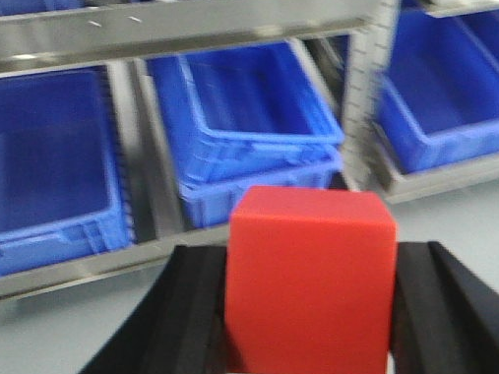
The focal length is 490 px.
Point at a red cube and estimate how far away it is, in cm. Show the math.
Position in the image: (312, 253)
Edges: (227, 277), (393, 288)
Size in the image = sqrt((393 - 227)^2 + (288 - 277)^2) = 166 px
Actual size: about 3.4 cm
Distance from the camera = focal length * actual size / size in the image = 490 * 3.4 / 166 = 10.0 cm
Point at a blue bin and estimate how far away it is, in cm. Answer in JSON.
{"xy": [59, 209], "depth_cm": 106.2}
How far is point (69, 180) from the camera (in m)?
1.11
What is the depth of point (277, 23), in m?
0.83
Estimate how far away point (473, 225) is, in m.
1.40
